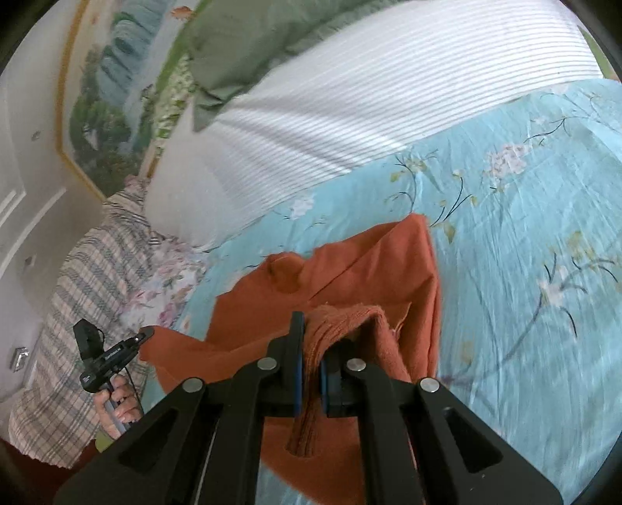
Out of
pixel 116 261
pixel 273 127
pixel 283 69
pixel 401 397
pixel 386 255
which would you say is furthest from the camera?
pixel 116 261

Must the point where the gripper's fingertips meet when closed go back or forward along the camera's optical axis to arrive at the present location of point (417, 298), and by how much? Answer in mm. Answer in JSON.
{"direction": "forward", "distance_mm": 66}

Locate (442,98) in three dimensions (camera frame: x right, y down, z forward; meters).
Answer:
(0.222, -0.263, 0.287)

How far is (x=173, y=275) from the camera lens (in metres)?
0.75

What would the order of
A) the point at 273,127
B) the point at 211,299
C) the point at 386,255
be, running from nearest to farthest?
the point at 386,255, the point at 273,127, the point at 211,299

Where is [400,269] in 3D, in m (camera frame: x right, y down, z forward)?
(0.090, 0.013, 0.226)

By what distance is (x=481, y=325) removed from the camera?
0.478 ft

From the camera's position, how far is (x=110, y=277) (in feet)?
2.14

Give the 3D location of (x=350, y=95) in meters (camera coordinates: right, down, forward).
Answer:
(0.071, -0.279, 0.344)

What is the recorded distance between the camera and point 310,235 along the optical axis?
43.1 cm

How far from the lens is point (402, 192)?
1.009 feet

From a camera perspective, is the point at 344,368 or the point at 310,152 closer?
the point at 344,368

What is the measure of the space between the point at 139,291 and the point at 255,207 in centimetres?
55.8

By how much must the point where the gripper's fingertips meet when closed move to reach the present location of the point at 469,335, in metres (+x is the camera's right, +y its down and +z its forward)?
(0.124, 0.025, 0.020)

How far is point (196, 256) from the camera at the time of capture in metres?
0.81

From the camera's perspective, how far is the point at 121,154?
2.847ft

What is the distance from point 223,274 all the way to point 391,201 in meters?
0.47

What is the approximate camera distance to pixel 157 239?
2.798 ft

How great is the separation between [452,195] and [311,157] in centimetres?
30.0

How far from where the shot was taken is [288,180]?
509mm

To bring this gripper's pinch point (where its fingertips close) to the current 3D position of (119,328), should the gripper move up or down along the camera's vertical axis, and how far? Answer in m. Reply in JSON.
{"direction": "down", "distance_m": 0.225}

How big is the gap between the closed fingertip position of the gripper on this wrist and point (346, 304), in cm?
14.8

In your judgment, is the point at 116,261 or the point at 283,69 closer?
the point at 283,69

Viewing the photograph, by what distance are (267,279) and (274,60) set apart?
42.6cm

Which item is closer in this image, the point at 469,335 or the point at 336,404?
the point at 336,404

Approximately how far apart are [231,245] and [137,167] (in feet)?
2.57

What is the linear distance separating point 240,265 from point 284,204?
0.597 ft
